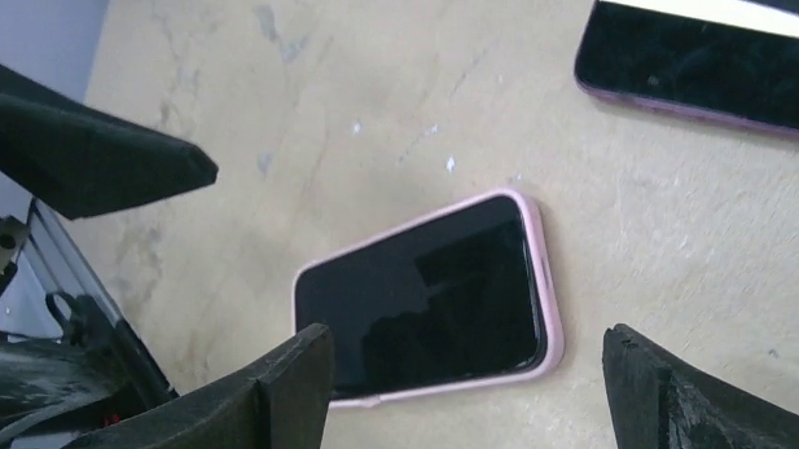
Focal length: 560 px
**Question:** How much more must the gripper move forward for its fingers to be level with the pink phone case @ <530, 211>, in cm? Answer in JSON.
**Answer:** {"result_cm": 7.4}

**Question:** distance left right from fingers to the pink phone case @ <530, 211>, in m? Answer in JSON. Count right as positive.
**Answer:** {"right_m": 0.023}

